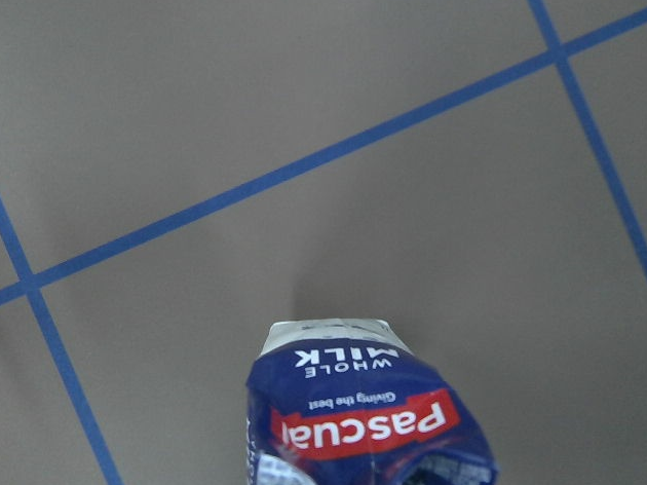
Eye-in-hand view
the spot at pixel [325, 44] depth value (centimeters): 33.2
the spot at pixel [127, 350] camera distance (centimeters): 32.6
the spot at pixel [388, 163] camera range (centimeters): 33.3
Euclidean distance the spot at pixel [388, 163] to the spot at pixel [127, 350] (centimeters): 22.1
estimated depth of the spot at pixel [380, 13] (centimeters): 33.4
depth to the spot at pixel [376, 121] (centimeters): 33.3
